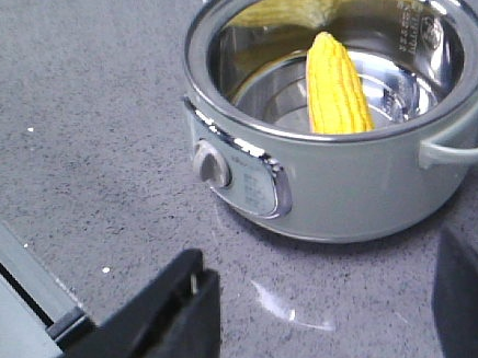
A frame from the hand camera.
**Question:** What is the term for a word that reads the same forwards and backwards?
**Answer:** Such a word is called a palindrome.

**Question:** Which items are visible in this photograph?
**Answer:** A metal pot, a yellow ear of corn, a speckled countertop and dark gripper fingers are visible.

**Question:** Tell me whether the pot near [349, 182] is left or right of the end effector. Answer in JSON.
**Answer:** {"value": "right"}

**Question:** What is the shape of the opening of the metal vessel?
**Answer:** Round

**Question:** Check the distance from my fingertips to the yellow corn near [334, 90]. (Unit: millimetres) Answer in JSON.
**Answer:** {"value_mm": 330}

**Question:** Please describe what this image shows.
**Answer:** The image shows a yellow ear of corn inside a silver-grey metal pot on a speckled grey surface, with dark gripper fingers in the foreground.

